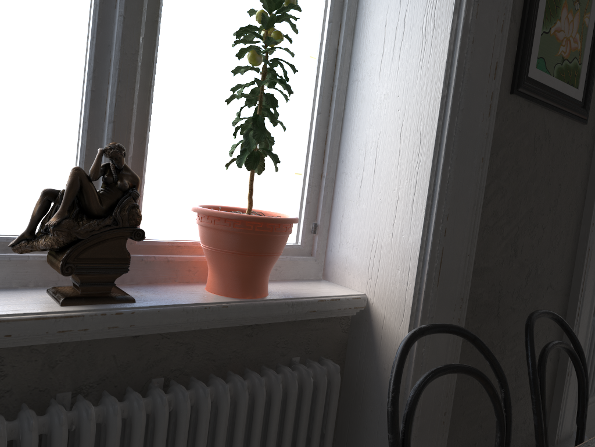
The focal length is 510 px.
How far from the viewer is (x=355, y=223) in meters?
1.54

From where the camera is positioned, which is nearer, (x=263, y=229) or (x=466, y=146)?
(x=263, y=229)

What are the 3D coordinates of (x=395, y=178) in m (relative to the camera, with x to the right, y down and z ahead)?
(0.21, -0.13, 1.43)

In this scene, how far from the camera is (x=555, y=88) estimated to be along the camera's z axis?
168cm

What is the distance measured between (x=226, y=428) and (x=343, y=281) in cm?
57

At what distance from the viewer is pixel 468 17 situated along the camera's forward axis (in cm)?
132

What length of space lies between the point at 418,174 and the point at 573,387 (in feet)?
4.23

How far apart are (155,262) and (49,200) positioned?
326mm

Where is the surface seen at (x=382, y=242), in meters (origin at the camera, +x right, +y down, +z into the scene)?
(0.18, 0.05, 1.45)

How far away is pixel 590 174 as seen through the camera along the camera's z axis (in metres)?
1.95

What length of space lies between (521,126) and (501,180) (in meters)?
0.19

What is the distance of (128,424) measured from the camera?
106 cm

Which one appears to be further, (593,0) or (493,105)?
(593,0)

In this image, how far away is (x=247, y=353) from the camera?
1.31 metres

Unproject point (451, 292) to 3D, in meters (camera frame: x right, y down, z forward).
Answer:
(0.36, 0.19, 1.42)

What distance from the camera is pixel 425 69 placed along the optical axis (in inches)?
53.9

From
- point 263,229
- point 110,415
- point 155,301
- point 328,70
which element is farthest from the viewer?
point 328,70

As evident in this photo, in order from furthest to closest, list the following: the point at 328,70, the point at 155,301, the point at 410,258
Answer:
the point at 328,70 > the point at 410,258 > the point at 155,301

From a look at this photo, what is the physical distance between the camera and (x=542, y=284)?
1.83m

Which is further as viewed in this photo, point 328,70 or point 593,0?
point 593,0

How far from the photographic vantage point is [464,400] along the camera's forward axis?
5.25 ft

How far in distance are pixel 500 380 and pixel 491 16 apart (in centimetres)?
94

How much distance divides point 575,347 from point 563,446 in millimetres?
644
